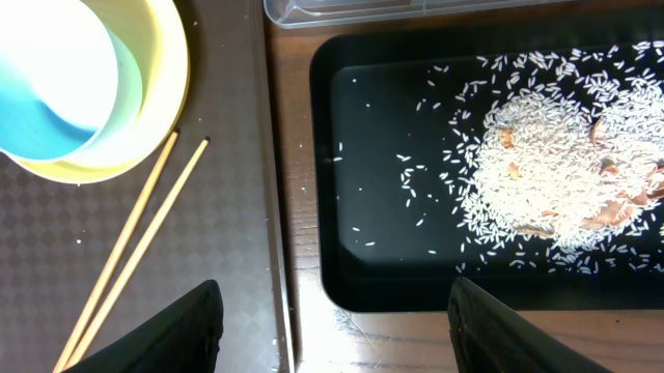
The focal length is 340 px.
i need the depth for the black tray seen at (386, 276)
(A) 13 cm (B) 27 cm
=> B
Horizontally speaking, is the yellow plate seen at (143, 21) right of the tool tip?
(A) Yes (B) No
=> B
Along the gripper's pointing direction, how far is the fingertip plane from the yellow plate?
(A) 32 cm (B) 23 cm
=> B
in gripper-cam coordinates, is the yellow plate an up move or a down move?
(A) down (B) up
=> B
Sideways move to line up with the black tray, please.
(A) right by 4 cm (B) left by 4 cm
=> A
